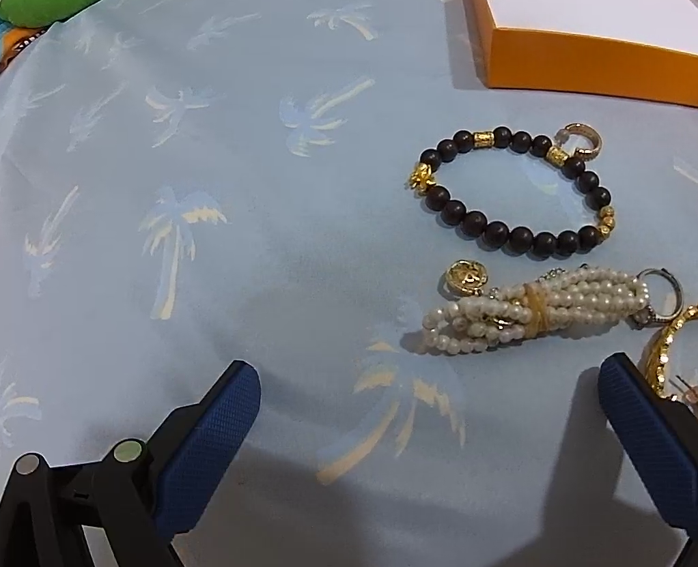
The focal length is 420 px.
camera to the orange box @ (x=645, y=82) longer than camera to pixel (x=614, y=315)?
yes
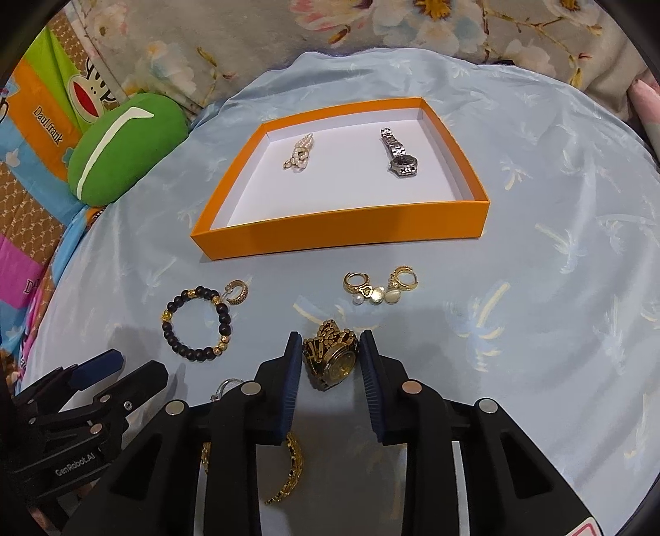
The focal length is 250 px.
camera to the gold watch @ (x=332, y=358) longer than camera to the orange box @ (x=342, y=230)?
no
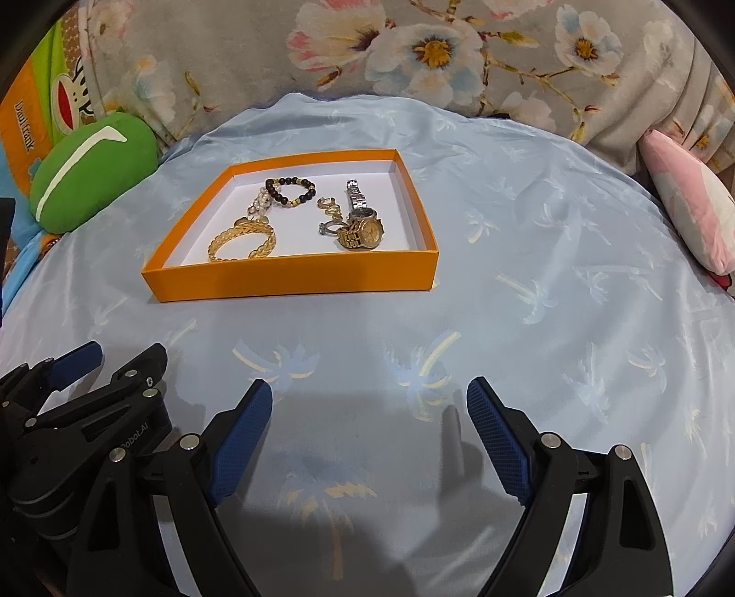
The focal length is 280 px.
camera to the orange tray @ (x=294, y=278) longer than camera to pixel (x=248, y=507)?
yes
